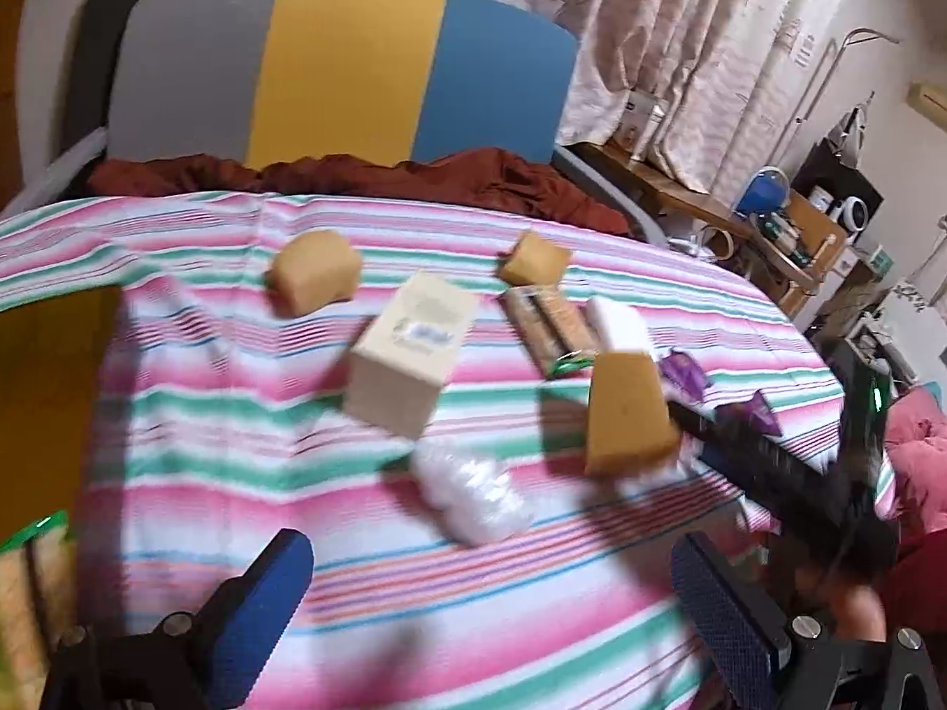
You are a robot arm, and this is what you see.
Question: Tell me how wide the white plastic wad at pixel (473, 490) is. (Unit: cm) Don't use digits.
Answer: four centimetres

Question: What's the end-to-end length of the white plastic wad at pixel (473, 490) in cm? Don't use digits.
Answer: six centimetres

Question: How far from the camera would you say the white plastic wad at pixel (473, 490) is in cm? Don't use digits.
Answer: twenty centimetres

